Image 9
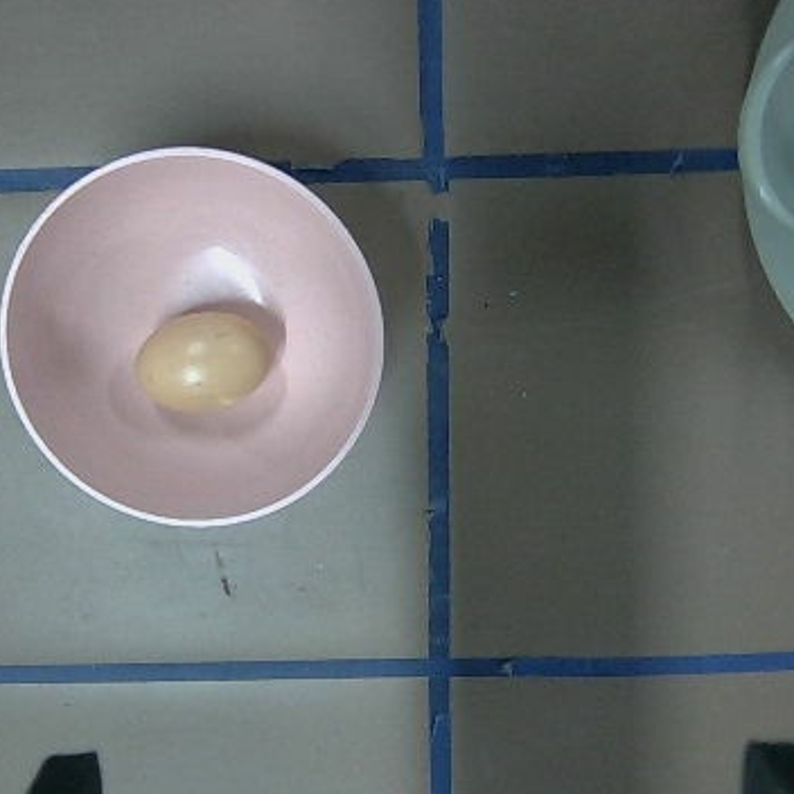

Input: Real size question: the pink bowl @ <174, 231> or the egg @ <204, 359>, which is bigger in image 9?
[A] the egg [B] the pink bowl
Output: [B] the pink bowl
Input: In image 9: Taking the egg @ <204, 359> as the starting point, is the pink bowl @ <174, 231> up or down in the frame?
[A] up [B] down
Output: [A] up
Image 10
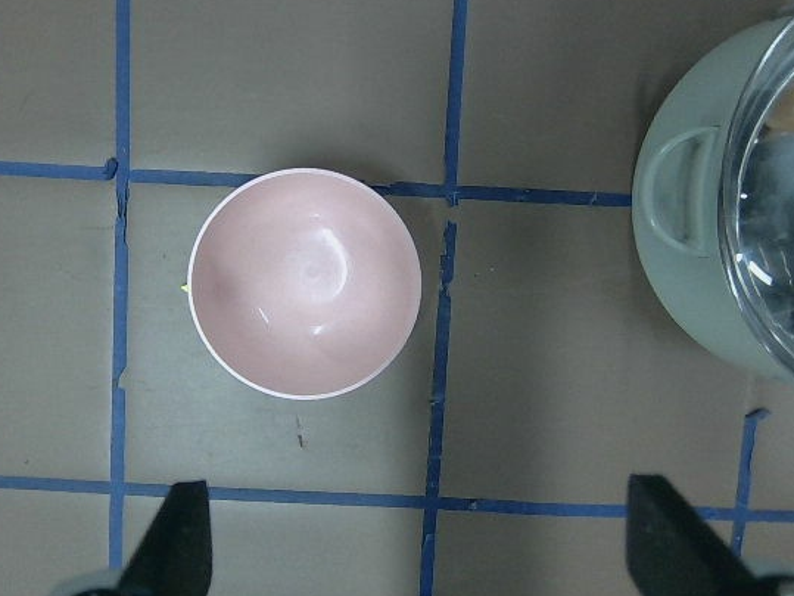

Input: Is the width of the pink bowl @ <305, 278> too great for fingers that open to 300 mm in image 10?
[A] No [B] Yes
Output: [A] No
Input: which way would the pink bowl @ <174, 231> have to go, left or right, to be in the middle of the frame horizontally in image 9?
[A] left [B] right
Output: [B] right
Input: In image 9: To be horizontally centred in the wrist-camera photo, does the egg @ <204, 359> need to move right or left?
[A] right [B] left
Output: [A] right
